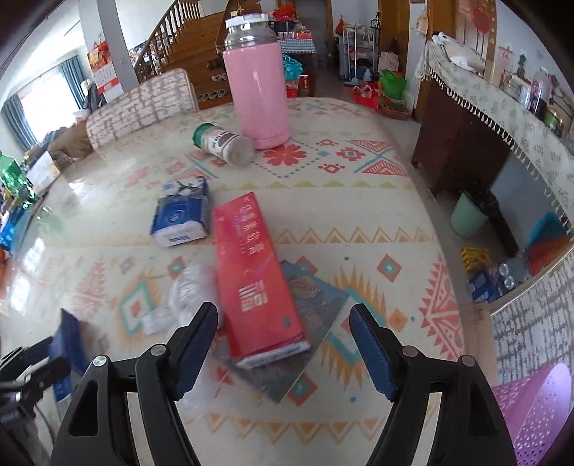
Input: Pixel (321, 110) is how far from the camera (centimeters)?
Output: 34.3 centimeters
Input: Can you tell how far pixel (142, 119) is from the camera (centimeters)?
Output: 46.4 centimeters
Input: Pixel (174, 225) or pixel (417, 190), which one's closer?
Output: pixel (174, 225)
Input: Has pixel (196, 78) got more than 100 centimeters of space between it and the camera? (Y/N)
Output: Y
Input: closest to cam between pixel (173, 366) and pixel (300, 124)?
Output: pixel (173, 366)
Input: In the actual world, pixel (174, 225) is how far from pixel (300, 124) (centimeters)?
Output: 25.1 centimeters
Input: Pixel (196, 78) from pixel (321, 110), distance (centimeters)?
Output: 303.0 centimeters
